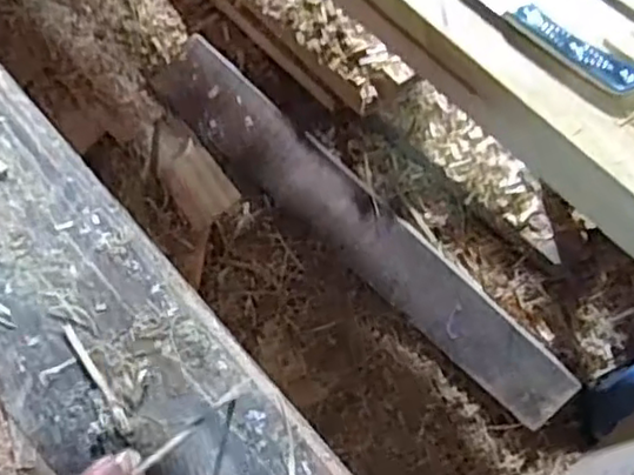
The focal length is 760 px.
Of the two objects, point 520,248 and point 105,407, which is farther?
point 520,248

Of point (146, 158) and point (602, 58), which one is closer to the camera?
point (602, 58)

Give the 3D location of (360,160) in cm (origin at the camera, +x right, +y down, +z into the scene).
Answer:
(5.3, -9.3, 91.6)

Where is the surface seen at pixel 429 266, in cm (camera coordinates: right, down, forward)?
(13.1, 3.3, 87.4)

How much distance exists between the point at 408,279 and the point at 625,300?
11.17 inches

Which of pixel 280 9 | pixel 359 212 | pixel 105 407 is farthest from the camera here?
pixel 359 212

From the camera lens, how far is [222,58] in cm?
88.8

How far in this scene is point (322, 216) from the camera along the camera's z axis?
2.962ft

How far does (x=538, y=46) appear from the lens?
498 mm

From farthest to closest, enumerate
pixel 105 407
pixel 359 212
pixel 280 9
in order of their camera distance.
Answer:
pixel 359 212 → pixel 280 9 → pixel 105 407

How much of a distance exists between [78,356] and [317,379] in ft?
1.451

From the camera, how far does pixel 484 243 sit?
2.921 ft

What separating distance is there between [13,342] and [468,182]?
1.704 feet

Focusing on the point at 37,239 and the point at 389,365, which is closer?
the point at 37,239

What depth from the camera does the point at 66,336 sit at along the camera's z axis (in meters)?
0.496

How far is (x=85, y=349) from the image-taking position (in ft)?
1.619

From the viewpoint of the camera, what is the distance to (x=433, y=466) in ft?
3.011

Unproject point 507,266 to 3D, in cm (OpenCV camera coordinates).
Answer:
(22.4, 3.4, 88.5)

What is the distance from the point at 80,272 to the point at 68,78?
0.505m

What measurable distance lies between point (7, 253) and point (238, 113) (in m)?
0.427

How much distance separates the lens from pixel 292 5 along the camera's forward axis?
31.25 inches

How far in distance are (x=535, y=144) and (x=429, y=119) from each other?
1.063 ft

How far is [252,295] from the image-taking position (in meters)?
0.954
